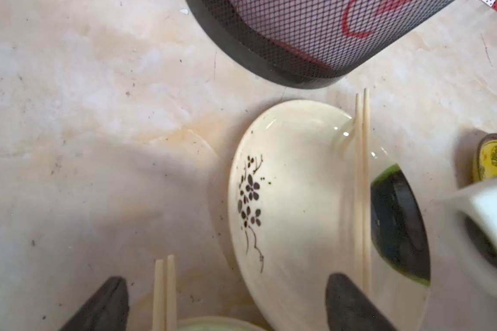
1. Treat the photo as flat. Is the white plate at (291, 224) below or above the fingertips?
Above.
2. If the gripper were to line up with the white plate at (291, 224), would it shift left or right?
Right.
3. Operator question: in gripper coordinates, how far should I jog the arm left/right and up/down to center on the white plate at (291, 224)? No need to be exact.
4 cm right; 5 cm down.
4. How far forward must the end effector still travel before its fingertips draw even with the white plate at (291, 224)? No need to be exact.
~7 cm.
